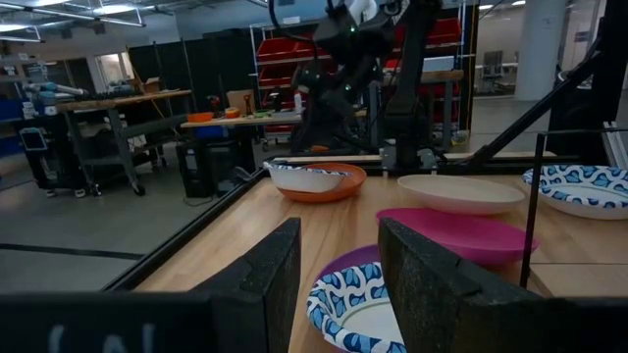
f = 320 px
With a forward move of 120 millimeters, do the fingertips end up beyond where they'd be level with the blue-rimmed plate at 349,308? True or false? false
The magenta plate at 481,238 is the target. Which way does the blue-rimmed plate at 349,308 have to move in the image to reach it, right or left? right
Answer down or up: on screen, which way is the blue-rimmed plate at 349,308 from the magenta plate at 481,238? down
